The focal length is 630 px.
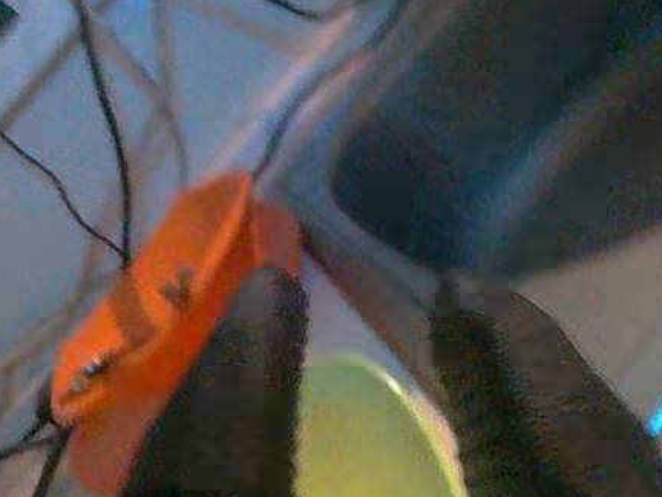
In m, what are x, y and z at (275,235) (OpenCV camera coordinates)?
(-0.038, -0.008, 0.414)

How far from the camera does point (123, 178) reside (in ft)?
1.606

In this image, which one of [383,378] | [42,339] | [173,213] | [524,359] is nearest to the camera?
[524,359]

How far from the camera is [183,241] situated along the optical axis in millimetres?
451

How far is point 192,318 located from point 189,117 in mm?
278

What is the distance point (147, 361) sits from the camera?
12.39 inches

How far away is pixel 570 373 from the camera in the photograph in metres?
0.068

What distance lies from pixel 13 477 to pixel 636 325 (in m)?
0.546

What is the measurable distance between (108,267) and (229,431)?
0.526 meters

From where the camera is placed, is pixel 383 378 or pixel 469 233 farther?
pixel 469 233

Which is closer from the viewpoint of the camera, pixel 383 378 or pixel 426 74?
pixel 383 378

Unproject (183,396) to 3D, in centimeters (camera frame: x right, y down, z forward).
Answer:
(-1.6, 1.6, 6.7)

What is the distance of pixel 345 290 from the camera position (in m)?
0.334

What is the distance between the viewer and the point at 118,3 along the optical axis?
1.619 feet

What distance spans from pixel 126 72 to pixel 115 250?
155mm

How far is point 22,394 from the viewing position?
22.48 inches

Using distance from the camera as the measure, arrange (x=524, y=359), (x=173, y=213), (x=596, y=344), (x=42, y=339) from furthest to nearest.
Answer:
(x=42, y=339), (x=173, y=213), (x=596, y=344), (x=524, y=359)

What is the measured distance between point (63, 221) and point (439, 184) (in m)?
0.325

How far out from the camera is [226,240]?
333 mm

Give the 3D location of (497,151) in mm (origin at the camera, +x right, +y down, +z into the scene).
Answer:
(142, -82, 531)

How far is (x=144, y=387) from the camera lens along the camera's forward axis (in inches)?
13.08

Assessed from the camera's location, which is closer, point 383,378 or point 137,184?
point 383,378

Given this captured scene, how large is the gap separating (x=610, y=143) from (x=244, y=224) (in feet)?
1.072
